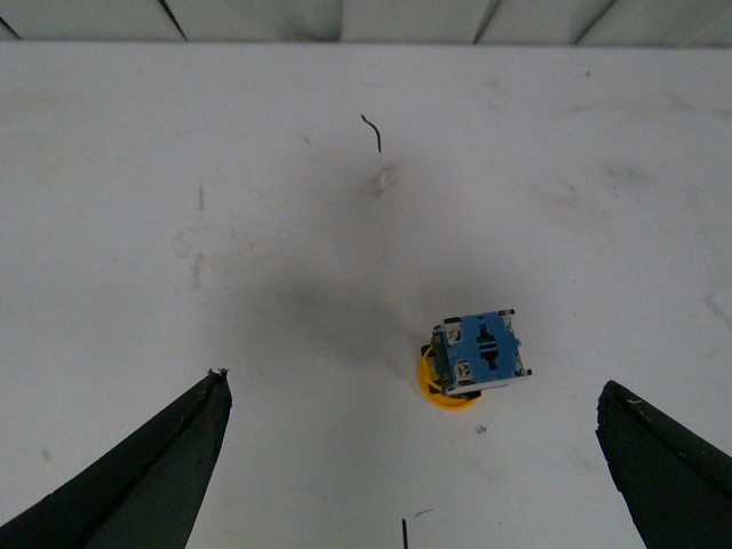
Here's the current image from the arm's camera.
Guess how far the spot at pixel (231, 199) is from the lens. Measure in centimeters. Maybe 29.8 cm.
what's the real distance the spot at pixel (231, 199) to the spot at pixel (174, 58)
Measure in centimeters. approx 13.4 cm
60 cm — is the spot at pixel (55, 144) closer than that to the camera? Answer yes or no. yes
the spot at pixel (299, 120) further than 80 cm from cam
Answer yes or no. no
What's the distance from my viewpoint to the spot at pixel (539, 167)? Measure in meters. The depth is 0.320 m.
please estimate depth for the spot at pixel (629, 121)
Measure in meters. That's 0.340 m.
